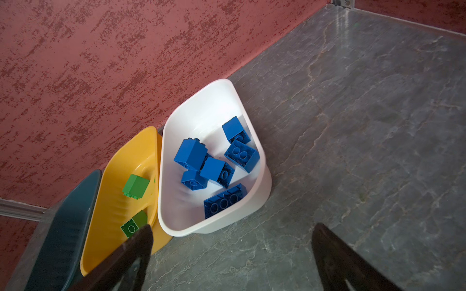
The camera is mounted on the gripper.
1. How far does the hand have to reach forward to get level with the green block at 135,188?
21 cm
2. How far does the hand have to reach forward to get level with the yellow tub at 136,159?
29 cm
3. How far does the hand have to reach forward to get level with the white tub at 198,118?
29 cm
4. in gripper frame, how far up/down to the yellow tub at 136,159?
14 cm down
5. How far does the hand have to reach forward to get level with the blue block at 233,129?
19 cm
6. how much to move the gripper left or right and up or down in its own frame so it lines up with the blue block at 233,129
1 cm to the right, 2 cm down
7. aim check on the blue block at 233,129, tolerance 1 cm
no
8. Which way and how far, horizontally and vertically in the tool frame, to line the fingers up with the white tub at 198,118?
7 cm to the left, 4 cm down
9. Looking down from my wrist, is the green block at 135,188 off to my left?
yes
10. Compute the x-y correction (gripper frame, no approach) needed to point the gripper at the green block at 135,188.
20 cm to the left, 15 cm down
